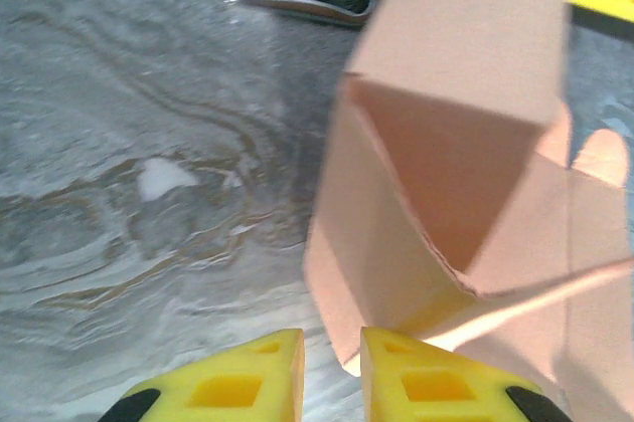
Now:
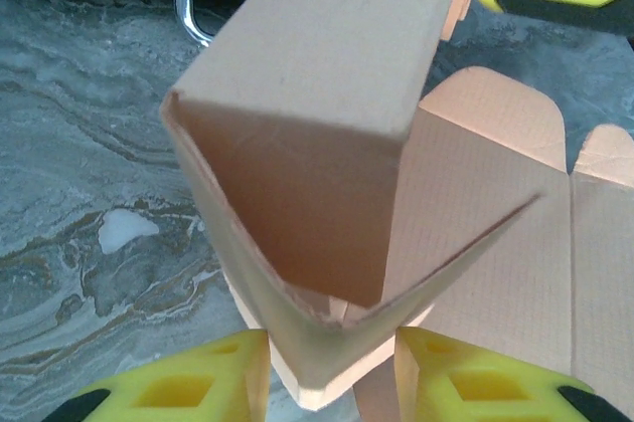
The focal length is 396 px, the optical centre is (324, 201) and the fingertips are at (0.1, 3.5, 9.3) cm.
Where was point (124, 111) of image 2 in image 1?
[156, 59]
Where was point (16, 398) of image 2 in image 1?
[71, 331]
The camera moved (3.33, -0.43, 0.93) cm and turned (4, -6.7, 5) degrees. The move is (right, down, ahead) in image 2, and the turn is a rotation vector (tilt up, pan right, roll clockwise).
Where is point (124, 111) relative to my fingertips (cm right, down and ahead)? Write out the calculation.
In image 1: (156, 59)
Lens distortion: small
Without the rotation = (156, 59) rotated by (-4, 6.7, -5) degrees = (201, 107)
Shift in x = 201 − 124 = 77 px
Pixels from centre = 201 − 324 = -123 px
Depth = (focal length × move right − pixels from centre × move ahead) / shift = (396 × 3.33 − (-123) × 0.93) / 77 = (1318.68 − (-114.39)) / 77 = 1433.07 / 77 = 18.6 cm
Right of the camera = (x − centre x) × depth / focal length = (124 − 324) × 18.6 / 396 = -9.4 cm
Down from the camera = (y − centre y) × depth / focal length = (111 − 201) × 18.6 / 396 = -4.2 cm
Offset = (right, down, depth) − fingertips = (-9.4, -4.2, 18.6) − (0.1, 3.5, 9.3) = (-9.5, -7.7, 9.3) cm
If I closed now, would that point be between the fingertips? no
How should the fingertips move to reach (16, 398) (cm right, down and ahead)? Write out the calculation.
In image 1: (71, 331)
Lens distortion: small
Without the rotation = (71, 331) rotated by (-4, 6.7, -5) degrees = (139, 372)
Shift in x = 139 − 16 = 123 px
Pixels from centre = 139 − 324 = -185 px
Depth = (focal length × move right − pixels from centre × move ahead) / shift = (396 × 3.33 − (-185) × 0.93) / 123 = (1318.68 − (-172.05)) / 123 = 1490.73 / 123 = 12.1 cm
Right of the camera = (x − centre x) × depth / focal length = (16 − 324) × 12.1 / 396 = -9.4 cm
Down from the camera = (y − centre y) × depth / focal length = (398 − 201) × 12.1 / 396 = 6.0 cm
Offset = (right, down, depth) − fingertips = (-9.4, 6.0, 12.1) − (0.1, 3.5, 9.3) = (-9.5, 2.5, 2.8) cm
If I closed now, would that point be between the fingertips? no
